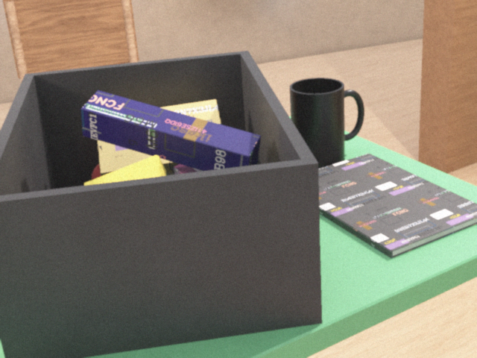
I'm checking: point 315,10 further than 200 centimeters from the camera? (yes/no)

yes

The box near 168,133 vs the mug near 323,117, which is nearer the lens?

box

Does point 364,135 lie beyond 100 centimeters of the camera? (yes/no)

yes

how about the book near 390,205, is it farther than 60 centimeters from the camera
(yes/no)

yes

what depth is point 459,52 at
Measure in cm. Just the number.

270.8

